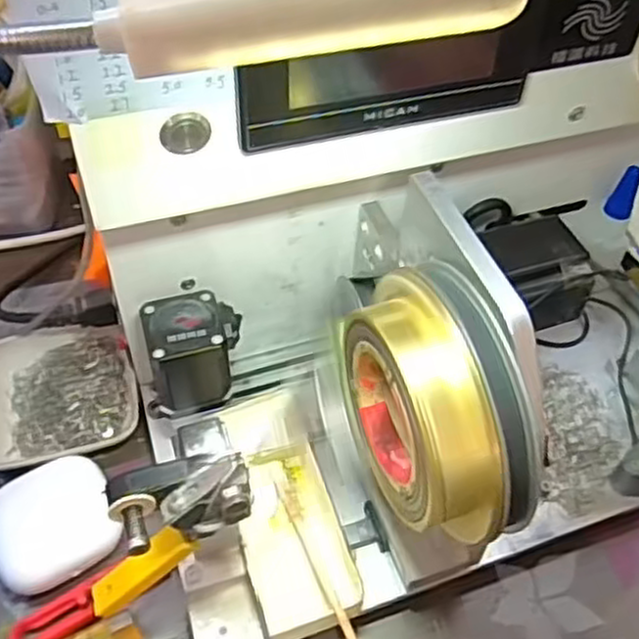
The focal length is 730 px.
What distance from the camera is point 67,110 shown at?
0.28 metres

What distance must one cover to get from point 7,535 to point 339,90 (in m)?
0.30

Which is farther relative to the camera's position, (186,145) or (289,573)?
(289,573)

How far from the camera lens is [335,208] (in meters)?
0.41

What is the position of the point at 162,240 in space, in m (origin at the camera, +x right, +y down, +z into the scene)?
(-0.084, -0.043, 0.394)

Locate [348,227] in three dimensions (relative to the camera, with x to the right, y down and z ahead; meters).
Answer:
(0.018, -0.055, 0.432)

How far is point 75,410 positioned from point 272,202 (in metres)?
0.19

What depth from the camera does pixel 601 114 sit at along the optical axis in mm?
370

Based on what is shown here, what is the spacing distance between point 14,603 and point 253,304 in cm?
20.7

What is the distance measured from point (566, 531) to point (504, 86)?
255 mm

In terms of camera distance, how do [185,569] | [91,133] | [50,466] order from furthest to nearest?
[50,466]
[185,569]
[91,133]

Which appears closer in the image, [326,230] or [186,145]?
[186,145]

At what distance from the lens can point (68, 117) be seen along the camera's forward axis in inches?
10.93

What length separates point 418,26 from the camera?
0.469 feet

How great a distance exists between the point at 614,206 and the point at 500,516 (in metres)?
0.28

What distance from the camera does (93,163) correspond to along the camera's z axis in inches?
11.86

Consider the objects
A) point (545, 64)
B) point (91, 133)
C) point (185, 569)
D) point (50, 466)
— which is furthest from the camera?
point (50, 466)

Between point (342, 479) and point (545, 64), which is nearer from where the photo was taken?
point (545, 64)

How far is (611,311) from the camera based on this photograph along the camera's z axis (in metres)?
0.52

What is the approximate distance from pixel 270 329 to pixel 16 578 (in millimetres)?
196

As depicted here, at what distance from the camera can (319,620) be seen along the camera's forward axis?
394mm

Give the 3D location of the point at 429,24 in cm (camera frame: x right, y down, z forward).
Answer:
(2.2, -6.0, 14.3)

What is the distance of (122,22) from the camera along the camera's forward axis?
0.444ft
